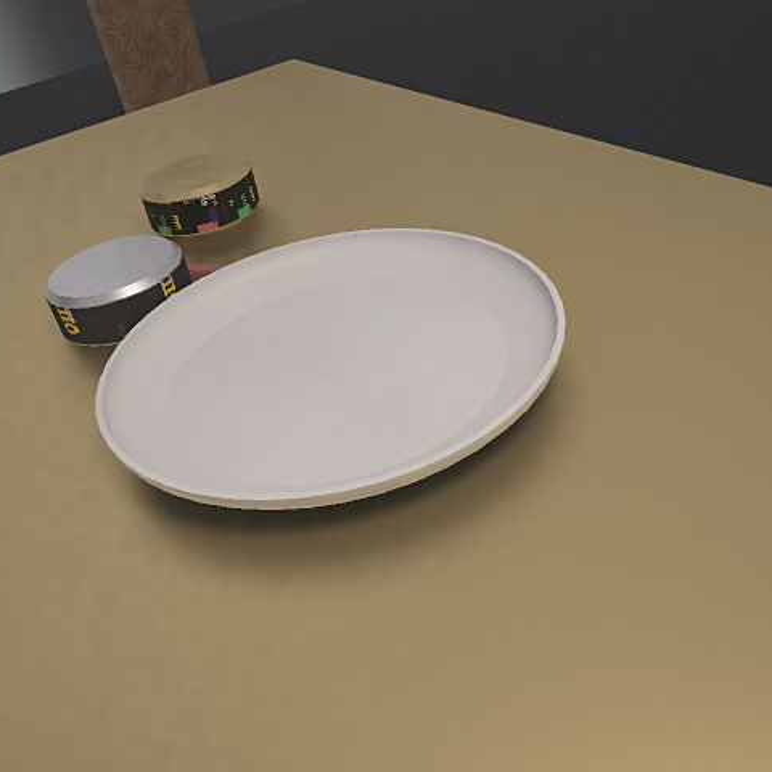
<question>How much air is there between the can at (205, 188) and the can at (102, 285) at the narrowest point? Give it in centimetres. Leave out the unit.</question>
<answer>5.7</answer>
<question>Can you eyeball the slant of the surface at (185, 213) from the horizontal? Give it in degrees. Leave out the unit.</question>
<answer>90</answer>
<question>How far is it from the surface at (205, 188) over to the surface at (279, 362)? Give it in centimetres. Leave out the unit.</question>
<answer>20.4</answer>
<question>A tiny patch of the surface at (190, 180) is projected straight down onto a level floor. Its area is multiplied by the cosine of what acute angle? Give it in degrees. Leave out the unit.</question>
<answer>0</answer>
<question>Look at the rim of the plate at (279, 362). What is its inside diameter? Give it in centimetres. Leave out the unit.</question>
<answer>22.4</answer>
